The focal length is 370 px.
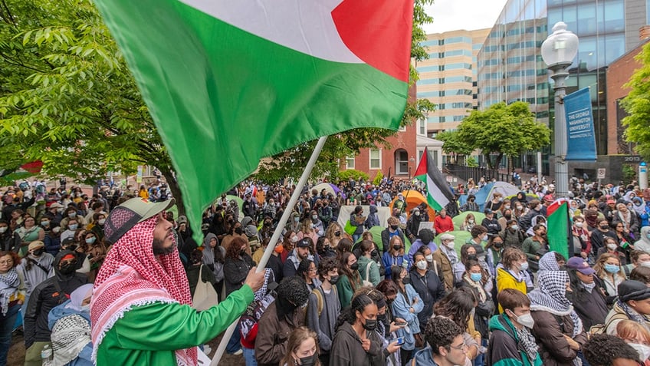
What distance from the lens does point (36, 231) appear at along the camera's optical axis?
7.65 m

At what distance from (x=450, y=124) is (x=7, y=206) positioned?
7862cm

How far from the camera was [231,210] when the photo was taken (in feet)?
40.7

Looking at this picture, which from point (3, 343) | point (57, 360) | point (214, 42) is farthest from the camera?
point (3, 343)

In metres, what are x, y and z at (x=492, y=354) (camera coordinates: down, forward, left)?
(1.64, 3.55, -1.61)

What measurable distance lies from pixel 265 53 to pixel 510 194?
1533 centimetres

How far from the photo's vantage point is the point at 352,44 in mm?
2979

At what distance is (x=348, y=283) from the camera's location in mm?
5391

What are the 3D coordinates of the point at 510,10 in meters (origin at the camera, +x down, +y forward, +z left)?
(-25.73, 55.25, -27.73)

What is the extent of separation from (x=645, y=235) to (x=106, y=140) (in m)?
11.1

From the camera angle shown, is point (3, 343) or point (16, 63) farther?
point (16, 63)

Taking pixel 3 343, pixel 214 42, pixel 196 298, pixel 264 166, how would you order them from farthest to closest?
pixel 264 166
pixel 196 298
pixel 3 343
pixel 214 42

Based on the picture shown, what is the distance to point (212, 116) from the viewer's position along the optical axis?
5.98ft

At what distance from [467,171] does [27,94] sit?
43.2m

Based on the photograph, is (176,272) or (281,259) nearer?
(176,272)

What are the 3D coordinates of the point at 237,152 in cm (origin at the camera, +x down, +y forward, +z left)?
(-17, 201, 48)

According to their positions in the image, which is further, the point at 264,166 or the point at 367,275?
the point at 264,166

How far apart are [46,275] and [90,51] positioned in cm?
389

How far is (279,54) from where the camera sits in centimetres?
229

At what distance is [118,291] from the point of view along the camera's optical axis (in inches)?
75.9

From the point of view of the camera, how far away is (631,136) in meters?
23.4

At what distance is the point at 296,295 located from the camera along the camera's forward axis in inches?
151

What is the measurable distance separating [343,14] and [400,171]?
142ft
